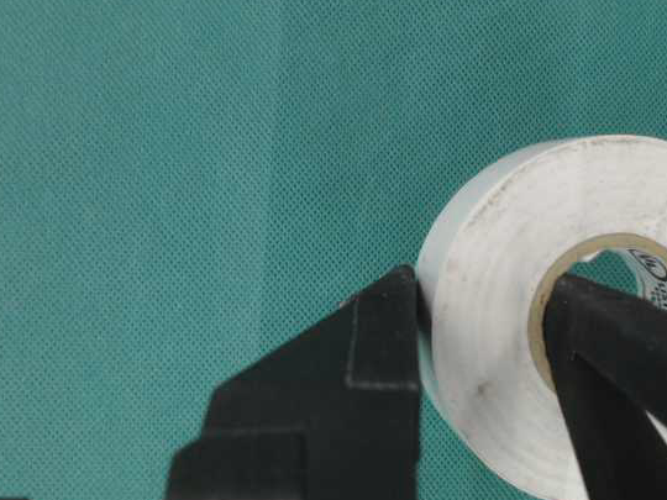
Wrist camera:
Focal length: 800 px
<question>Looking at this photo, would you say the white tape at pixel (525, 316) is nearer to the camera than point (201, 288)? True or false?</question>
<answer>true</answer>
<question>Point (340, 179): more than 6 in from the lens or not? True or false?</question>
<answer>true</answer>
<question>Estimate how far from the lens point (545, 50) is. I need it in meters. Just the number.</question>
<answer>0.230</answer>
